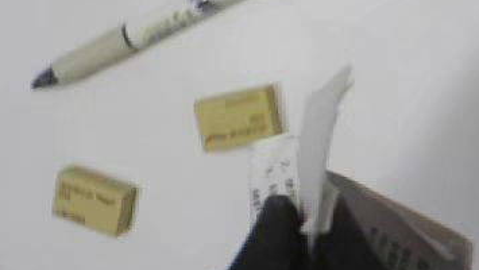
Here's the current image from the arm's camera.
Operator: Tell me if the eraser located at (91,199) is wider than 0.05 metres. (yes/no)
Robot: No.
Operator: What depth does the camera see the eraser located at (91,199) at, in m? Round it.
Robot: 0.29 metres.
